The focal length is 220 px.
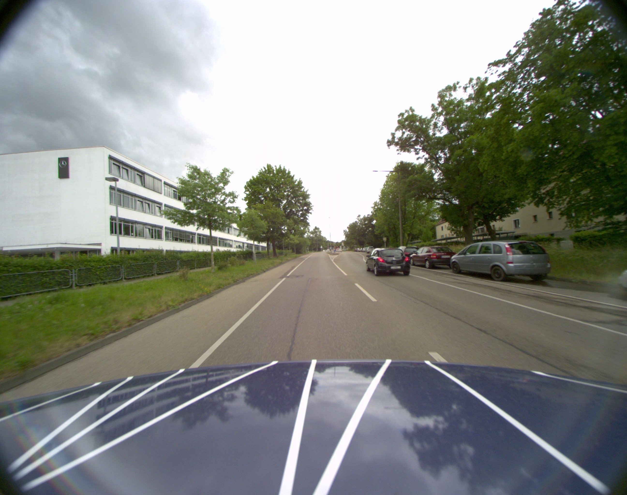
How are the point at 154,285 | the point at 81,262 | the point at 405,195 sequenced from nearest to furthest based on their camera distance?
1. the point at 154,285
2. the point at 81,262
3. the point at 405,195

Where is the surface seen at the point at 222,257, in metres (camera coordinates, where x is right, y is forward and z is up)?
(-10.63, 25.35, -0.85)

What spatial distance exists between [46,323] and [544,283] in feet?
47.7

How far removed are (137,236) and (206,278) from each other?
92.1ft

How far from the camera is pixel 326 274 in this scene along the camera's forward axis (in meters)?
13.4

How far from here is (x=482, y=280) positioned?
31.5 feet

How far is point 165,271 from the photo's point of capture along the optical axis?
52.2ft

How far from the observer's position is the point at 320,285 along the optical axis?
32.3 ft

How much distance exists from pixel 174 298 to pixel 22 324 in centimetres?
302

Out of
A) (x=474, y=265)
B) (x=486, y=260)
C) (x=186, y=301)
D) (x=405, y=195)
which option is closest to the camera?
(x=186, y=301)

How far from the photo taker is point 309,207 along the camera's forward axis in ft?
111

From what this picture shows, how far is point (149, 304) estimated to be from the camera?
599 cm

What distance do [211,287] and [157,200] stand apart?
33.2 m

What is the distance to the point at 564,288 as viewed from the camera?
24.9 ft

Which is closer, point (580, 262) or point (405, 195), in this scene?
point (580, 262)

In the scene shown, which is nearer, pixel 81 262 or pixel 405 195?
pixel 81 262

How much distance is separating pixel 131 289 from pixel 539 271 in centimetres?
1476

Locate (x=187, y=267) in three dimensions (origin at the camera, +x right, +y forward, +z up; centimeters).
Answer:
(-1073, 1854, -147)

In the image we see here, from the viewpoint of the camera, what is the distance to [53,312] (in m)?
5.20

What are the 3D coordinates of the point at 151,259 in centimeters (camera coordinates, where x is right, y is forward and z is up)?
(-1092, 1473, -62)

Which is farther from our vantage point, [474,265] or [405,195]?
[405,195]

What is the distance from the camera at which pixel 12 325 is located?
14.1ft

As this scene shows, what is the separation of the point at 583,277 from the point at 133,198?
1616 inches
